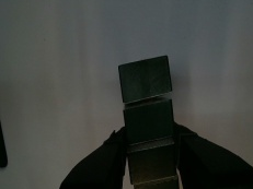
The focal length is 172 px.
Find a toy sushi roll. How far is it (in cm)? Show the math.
Location: (146, 83)
Opposite edges: (120, 84), (170, 74)
Size in the image = sqrt((170 - 120)^2 + (84 - 74)^2) = 51 px
Actual size: about 3.5 cm
Distance = focal length * actual size / size in the image = 172 * 3.5 / 51 = 11.8 cm
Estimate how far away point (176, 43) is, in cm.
16.8
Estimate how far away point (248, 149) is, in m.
0.176
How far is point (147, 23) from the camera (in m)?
0.168
